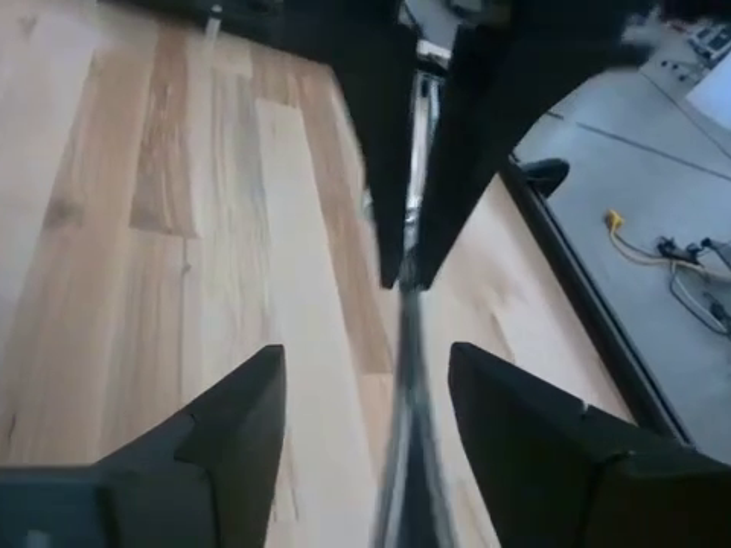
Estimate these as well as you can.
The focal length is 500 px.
Which one is closer up, the spot at [113, 61] or the spot at [722, 360]? Format: JSON
=> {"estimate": "spot at [113, 61]"}
Which one is closer up, the spot at [197, 181] or the spot at [89, 213]? Format: JSON
=> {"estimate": "spot at [89, 213]"}
Which one is closer up, the spot at [683, 137] or the spot at [133, 183]? Format: JSON
=> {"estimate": "spot at [133, 183]"}
Need depth of the spot at [34, 127] from the camera. Give it in centimetres. Format: JSON
=> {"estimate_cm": 29.1}
